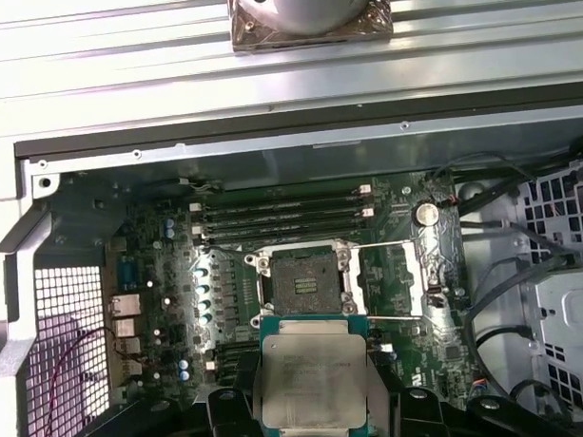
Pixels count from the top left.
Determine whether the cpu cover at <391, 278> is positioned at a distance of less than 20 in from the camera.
Yes
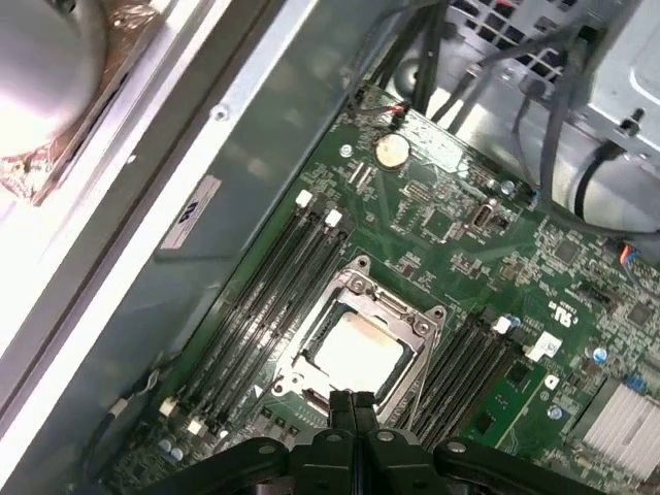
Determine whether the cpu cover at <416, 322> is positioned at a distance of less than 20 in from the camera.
Yes
